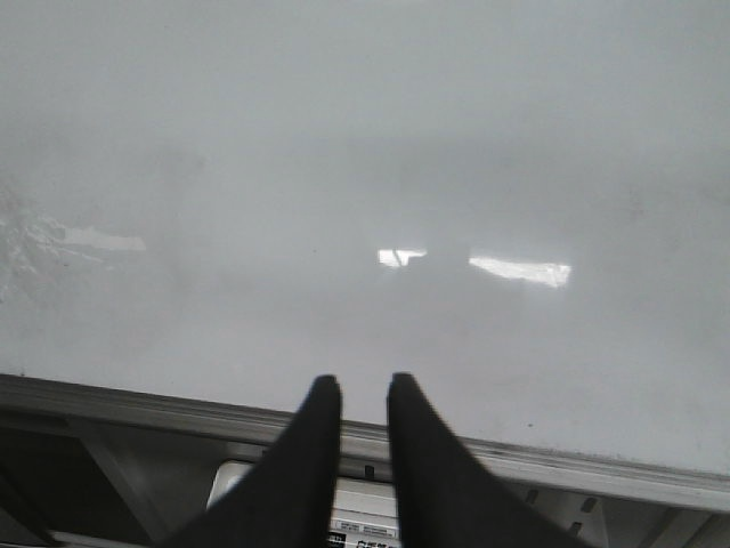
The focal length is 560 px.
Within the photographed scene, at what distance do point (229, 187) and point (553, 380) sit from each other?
0.649 ft

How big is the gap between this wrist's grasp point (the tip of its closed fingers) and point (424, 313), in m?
0.177

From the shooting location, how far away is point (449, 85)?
0.910ft

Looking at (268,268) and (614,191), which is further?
(268,268)

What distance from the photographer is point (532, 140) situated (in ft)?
0.901

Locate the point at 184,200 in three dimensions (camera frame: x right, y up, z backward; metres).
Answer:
(-0.102, 0.034, -0.308)

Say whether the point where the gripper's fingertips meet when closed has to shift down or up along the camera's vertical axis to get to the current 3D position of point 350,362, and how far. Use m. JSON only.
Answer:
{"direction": "down", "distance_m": 0.022}

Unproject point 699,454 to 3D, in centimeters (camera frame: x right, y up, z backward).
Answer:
(16.4, -9.5, -27.9)

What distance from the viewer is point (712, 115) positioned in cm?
26.2

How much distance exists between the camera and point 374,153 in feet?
0.943

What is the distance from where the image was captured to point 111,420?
322 millimetres

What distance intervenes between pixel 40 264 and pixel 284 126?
166mm

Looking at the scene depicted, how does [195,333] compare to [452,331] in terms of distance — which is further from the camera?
[195,333]

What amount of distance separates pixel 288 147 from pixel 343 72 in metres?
0.048

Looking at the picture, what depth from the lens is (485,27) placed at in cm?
27.2

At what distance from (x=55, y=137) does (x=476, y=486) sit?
1.065 feet

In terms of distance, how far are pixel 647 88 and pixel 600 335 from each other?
120 millimetres

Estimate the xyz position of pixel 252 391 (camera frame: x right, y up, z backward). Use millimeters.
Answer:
(-65, -72, -312)

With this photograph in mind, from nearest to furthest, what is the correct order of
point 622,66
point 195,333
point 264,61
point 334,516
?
1. point 622,66
2. point 264,61
3. point 195,333
4. point 334,516

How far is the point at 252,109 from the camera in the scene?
0.969 feet

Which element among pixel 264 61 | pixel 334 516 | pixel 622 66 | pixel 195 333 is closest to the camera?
pixel 622 66

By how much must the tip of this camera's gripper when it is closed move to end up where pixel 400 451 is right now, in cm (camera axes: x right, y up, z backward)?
(0.5, 0.0, 2.2)

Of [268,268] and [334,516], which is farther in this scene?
[334,516]

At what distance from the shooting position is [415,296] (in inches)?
11.49

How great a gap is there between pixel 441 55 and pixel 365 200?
0.264ft

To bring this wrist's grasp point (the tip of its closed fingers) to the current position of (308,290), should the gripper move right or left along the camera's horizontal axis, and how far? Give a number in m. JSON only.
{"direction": "left", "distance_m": 0.034}

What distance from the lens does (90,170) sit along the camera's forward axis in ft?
1.035
